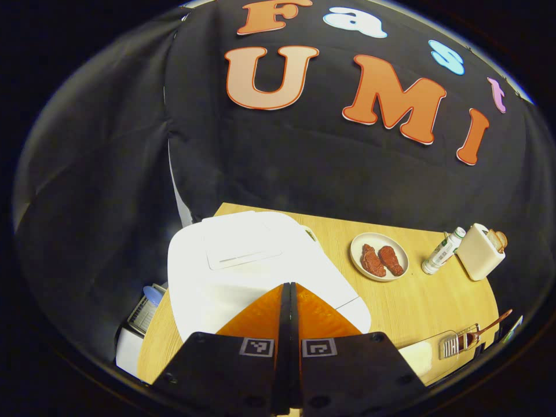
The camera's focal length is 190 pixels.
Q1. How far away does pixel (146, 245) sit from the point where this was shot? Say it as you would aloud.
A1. sixty-nine centimetres

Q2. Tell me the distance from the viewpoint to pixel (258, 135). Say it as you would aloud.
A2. fifty-eight centimetres

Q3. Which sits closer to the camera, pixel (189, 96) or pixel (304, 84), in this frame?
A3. pixel (304, 84)

